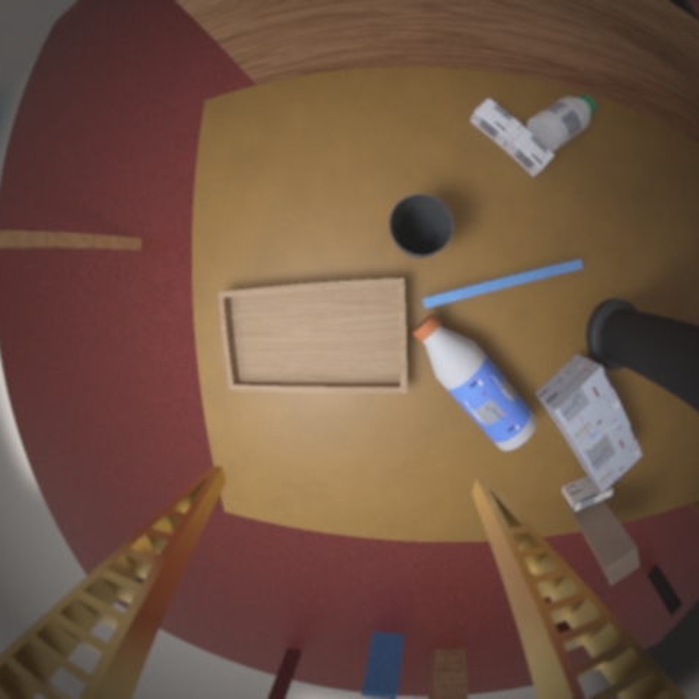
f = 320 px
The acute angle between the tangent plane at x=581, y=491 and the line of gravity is 0 degrees.
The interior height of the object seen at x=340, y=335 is 1.8cm.
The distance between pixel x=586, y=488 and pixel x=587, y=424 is 13.9cm.
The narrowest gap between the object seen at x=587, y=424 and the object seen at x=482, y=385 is 2.0cm.
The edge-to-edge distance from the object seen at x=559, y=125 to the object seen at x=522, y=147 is 0.9cm.
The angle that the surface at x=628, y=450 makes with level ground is 0 degrees.
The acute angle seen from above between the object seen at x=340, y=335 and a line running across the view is 3 degrees.
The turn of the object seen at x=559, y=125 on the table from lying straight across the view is 40 degrees.
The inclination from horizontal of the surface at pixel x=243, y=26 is 90 degrees.
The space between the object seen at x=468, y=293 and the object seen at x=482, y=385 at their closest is 0.9cm.
